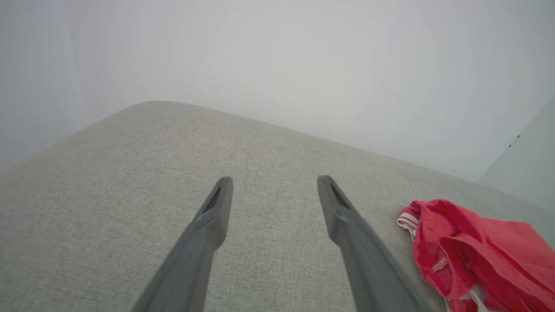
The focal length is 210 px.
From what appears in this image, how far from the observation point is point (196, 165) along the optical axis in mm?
285

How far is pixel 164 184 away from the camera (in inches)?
9.71

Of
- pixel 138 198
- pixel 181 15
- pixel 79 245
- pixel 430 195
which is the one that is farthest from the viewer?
pixel 181 15

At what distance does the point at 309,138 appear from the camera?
1.448 ft

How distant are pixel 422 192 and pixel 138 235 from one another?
405mm

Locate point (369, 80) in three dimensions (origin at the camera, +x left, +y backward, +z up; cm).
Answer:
(-24.6, -56.6, 18.3)

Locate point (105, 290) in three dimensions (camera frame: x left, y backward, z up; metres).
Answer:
(0.128, -0.151, -0.106)

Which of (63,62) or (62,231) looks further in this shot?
(63,62)

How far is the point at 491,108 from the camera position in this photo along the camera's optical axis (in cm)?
58.7

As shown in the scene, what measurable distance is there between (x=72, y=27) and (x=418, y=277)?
2.905ft

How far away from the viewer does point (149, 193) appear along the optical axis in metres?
0.231

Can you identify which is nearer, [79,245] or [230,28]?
[79,245]

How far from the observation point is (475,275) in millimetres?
192

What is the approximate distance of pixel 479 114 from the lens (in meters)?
0.597

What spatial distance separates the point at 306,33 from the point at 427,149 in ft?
1.666

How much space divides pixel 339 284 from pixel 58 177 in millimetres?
319

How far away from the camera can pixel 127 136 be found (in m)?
0.319

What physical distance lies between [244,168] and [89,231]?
17.5 cm

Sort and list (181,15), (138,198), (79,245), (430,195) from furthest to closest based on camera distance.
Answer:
1. (181,15)
2. (430,195)
3. (138,198)
4. (79,245)

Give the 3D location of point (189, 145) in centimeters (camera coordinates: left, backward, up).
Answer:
(13.3, -32.5, 0.6)

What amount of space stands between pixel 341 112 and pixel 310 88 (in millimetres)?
114

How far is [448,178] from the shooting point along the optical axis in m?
0.444
